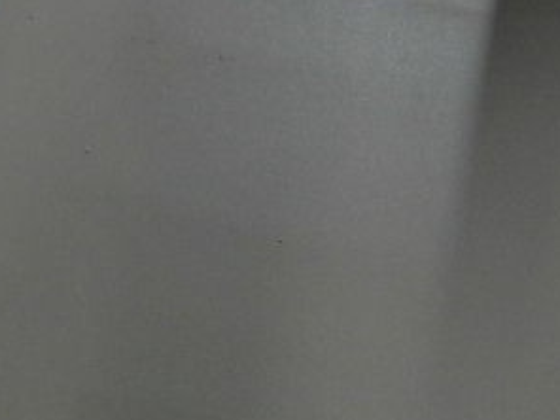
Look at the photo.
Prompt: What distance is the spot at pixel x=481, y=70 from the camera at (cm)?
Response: Its depth is about 41.4 centimetres.

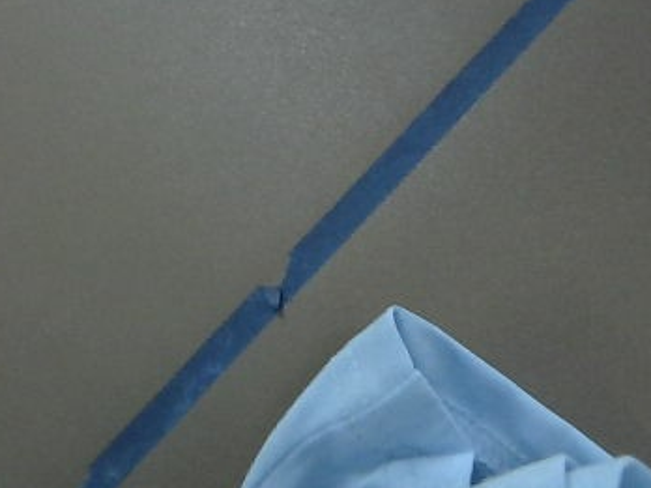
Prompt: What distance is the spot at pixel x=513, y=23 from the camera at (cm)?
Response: Its depth is about 25.1 centimetres.

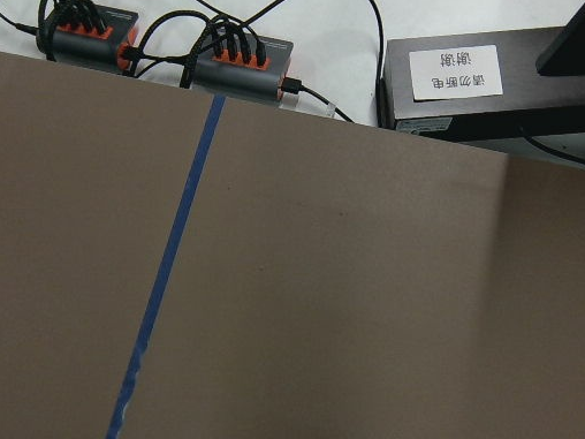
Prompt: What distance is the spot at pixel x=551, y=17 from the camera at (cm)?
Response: Its depth is about 56.7 centimetres.

